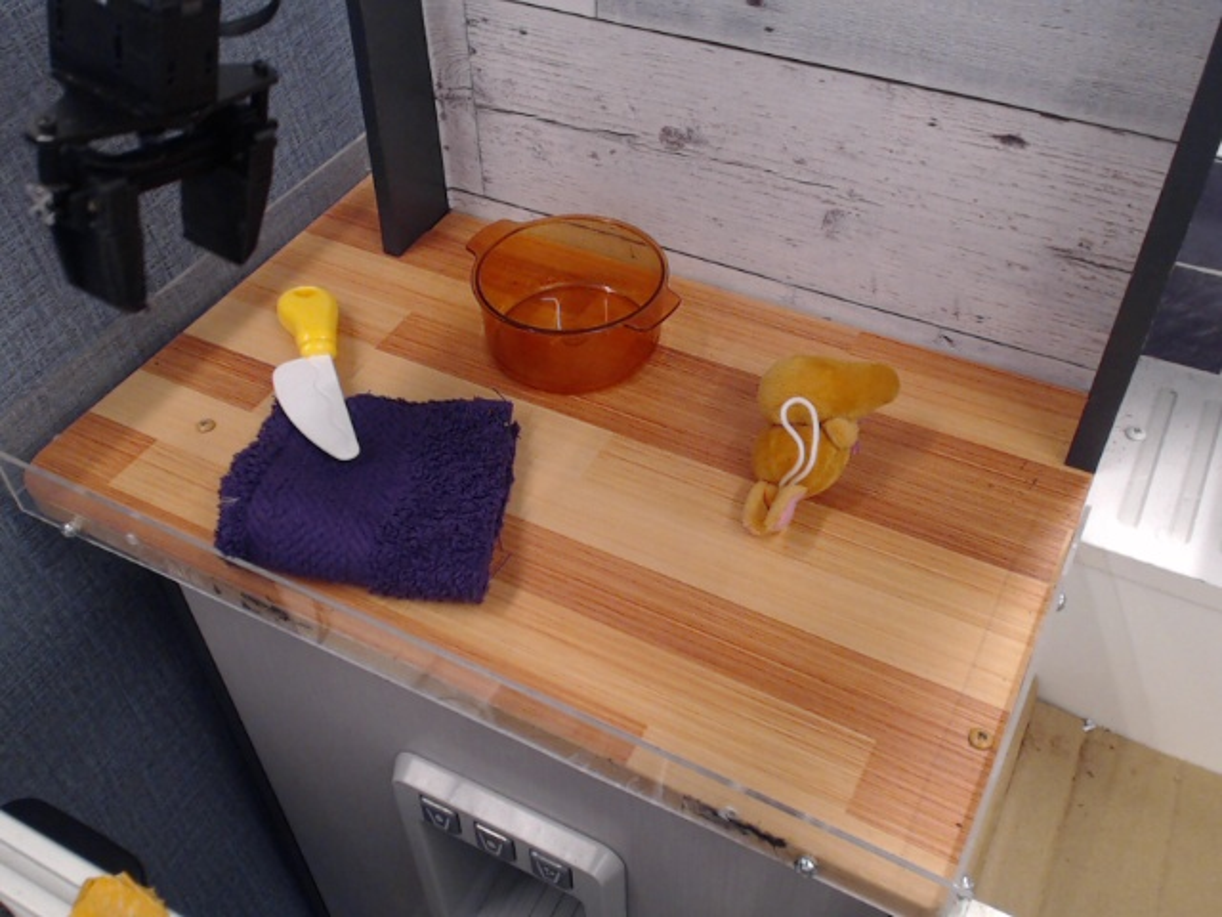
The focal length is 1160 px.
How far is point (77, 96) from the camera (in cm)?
35.9
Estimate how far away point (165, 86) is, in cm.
35.6
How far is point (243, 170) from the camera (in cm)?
40.4
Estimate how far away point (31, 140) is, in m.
0.33
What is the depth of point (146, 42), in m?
0.35
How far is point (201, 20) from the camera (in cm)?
35.6
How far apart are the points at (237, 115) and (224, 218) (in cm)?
3.9
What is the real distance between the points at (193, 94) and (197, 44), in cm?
1.6
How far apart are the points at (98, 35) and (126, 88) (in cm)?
1.7
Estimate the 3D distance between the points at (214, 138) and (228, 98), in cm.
1.9
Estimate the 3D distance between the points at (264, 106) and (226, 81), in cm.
2.1
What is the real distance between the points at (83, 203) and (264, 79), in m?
0.08
